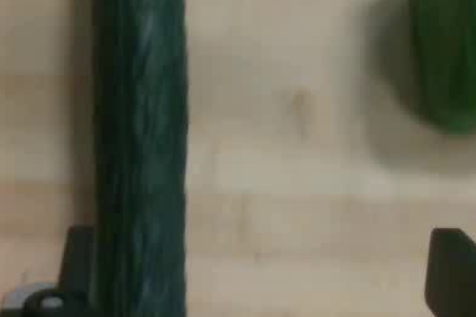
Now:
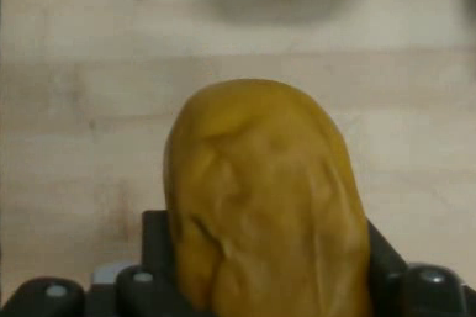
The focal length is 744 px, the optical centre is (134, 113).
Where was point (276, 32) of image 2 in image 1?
[430, 180]
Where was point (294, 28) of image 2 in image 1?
[446, 178]
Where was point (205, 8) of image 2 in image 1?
[364, 150]
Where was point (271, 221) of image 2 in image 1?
out of view
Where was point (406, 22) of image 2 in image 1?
out of view
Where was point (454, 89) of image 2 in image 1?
out of view
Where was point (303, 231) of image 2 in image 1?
out of view
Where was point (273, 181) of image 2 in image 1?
out of view
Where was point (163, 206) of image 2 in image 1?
out of view
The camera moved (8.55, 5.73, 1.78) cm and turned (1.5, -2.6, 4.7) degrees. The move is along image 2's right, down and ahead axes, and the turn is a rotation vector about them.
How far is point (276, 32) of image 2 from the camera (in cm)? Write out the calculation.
Match in image 1: (430, 180)
Lens distortion: small
With the camera's turn undone = (430, 180) rotated by (-1.5, 2.6, -4.7) degrees = (476, 175)
Shift in x = 476 − 276 = 200 px
Pixels from centre = 476 − 134 = 342 px
Depth = (focal length × move right − pixels from centre × move ahead) / shift = (744 × 8.55 − 342 × 1.78) / 200 = (6361.2 − 608.76) / 200 = 5752.44 / 200 = 28.8 cm
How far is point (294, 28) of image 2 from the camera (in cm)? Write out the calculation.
Match in image 1: (446, 178)
Lens distortion: small
With the camera's turn undone = (446, 178) rotated by (-1.5, 2.6, -4.7) degrees = (492, 171)
Shift in x = 492 − 294 = 198 px
Pixels from centre = 492 − 134 = 358 px
Depth = (focal length × move right − pixels from centre × move ahead) / shift = (744 × 8.55 − 358 × 1.78) / 198 = (6361.2 − 637.24) / 198 = 5723.96 / 198 = 28.9 cm
